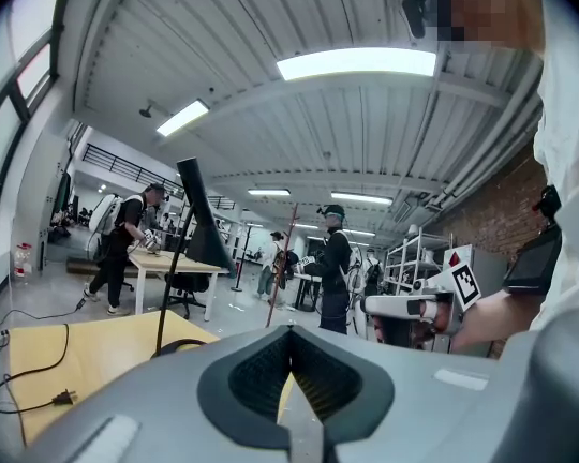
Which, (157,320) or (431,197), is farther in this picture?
(431,197)

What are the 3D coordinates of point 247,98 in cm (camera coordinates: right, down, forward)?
(-47.2, -154.1, 156.5)

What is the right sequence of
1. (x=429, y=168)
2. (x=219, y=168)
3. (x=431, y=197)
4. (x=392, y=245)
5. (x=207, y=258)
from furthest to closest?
(x=392, y=245) > (x=219, y=168) > (x=431, y=197) > (x=429, y=168) > (x=207, y=258)

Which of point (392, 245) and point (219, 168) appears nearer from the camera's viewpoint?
point (219, 168)

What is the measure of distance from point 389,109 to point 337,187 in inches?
85.56

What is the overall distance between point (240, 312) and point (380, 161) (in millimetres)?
3360

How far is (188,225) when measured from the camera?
331 mm

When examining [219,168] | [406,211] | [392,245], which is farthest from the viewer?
[392,245]

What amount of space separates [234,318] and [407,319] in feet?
8.01

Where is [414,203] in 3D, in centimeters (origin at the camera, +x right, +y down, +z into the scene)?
(254.4, -62.0, 285.9)

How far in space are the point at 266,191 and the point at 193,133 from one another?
194.9cm

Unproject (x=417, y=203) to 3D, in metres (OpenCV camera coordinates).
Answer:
(2.603, -0.620, 2.827)

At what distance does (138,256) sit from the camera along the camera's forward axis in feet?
4.02

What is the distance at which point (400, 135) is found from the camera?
1746 millimetres

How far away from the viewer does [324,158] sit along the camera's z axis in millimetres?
2715

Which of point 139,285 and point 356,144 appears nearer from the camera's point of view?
point 139,285

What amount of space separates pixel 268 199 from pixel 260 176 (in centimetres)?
128.4

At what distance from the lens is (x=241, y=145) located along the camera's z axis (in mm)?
2761

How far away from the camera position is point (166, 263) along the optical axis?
4.456 feet

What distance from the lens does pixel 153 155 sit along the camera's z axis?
114.13 inches

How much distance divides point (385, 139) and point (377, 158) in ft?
1.42

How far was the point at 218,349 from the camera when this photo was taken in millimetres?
67

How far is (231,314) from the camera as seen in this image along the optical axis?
2213mm
